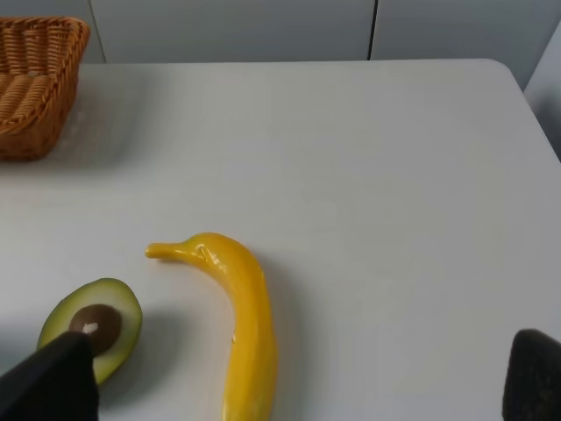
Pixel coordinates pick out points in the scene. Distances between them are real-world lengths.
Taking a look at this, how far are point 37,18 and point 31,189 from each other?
203 millimetres

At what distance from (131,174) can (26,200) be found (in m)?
0.100

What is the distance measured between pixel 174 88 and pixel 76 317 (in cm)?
33.9

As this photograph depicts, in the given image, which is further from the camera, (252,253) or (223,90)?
(223,90)

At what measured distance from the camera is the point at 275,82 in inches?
25.16

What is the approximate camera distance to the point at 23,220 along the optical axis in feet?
1.622

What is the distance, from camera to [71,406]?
10.6 cm

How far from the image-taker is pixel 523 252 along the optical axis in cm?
46.7

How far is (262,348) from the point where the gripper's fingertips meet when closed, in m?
0.257

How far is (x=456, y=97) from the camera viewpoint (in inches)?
24.25

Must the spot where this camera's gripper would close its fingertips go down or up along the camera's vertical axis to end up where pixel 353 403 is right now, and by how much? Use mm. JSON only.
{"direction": "down", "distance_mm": 104}

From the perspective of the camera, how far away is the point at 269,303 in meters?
0.403

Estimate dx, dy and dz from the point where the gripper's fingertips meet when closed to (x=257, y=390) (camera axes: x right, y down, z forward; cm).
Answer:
(-1.9, 8.6, 23.2)

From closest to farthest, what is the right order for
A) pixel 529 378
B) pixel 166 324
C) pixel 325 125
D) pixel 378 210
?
1. pixel 529 378
2. pixel 166 324
3. pixel 378 210
4. pixel 325 125

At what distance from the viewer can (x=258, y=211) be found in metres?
0.501

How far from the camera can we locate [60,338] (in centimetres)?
11.1

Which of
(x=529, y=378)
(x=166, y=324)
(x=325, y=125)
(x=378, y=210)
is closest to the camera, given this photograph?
(x=529, y=378)

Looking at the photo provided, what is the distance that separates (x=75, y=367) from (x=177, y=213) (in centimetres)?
39.7

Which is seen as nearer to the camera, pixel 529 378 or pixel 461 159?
pixel 529 378

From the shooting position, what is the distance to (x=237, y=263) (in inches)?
16.37

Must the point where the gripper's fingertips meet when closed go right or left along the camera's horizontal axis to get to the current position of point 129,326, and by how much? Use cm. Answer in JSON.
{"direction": "left", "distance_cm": 11.3}

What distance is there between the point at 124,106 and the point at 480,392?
0.467m

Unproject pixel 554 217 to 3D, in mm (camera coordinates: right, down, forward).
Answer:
(255, 4, 494)

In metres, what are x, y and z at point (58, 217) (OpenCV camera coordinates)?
(-0.205, 0.004, 0.497)

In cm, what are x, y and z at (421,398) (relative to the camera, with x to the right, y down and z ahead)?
(10.2, 13.2, 38.0)

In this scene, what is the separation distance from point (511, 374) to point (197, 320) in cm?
33.1
